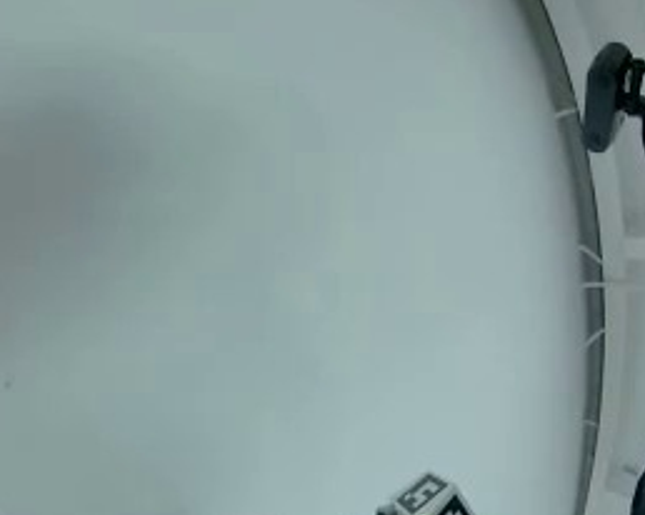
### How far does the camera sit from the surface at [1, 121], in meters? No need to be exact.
0.31 meters

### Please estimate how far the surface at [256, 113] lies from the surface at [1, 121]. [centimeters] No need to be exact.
31 centimeters

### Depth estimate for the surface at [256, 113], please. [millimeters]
523 millimeters

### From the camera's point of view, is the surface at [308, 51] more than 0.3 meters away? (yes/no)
yes

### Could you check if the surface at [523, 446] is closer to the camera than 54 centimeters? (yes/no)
no

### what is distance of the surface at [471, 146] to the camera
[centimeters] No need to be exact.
94 centimeters

